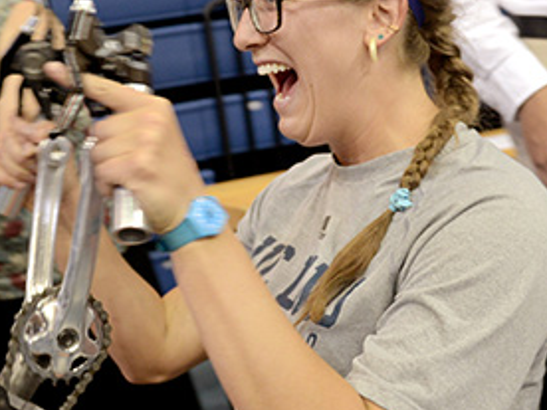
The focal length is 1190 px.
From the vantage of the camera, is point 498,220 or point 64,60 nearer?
point 64,60

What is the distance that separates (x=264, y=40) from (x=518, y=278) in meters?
0.36

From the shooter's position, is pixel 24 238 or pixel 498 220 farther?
pixel 24 238

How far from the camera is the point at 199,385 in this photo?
4.20 m

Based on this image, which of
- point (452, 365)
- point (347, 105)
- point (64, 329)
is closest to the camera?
point (64, 329)

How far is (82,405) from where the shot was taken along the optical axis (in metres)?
2.13

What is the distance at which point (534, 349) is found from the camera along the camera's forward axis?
1097 millimetres

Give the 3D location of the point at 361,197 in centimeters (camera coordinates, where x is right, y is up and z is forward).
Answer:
(9, 1, 125)

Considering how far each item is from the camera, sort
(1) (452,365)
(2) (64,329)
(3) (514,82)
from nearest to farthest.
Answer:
1. (2) (64,329)
2. (1) (452,365)
3. (3) (514,82)

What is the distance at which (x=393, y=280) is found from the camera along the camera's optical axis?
114cm

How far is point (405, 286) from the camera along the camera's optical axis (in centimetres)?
111

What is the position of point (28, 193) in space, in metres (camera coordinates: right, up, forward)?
(-0.23, 0.01, 1.12)

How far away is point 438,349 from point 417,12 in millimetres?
390

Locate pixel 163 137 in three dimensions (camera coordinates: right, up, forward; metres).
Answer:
(-0.09, 0.05, 0.93)

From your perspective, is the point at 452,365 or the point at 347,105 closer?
the point at 452,365

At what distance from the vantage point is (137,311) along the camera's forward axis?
132 centimetres

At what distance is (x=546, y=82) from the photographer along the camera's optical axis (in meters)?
1.72

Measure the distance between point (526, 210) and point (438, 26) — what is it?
0.86 ft

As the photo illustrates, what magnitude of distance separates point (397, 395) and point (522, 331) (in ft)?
0.46

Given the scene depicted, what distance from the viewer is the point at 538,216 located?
1.12m

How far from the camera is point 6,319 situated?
2052 mm

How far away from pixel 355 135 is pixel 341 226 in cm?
10

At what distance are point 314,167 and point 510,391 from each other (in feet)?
1.37
